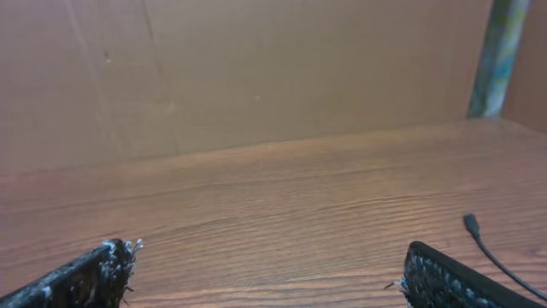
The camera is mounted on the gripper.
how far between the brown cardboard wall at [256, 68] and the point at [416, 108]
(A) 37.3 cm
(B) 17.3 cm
(A) 37.3 cm
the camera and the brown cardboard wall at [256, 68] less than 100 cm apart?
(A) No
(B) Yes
(B) Yes
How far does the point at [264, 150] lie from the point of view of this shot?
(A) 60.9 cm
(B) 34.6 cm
(A) 60.9 cm
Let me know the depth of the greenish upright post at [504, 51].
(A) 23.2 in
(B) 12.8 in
(A) 23.2 in
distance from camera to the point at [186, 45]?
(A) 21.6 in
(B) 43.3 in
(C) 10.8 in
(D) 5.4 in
(A) 21.6 in
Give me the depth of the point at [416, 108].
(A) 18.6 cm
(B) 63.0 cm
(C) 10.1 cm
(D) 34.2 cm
(B) 63.0 cm
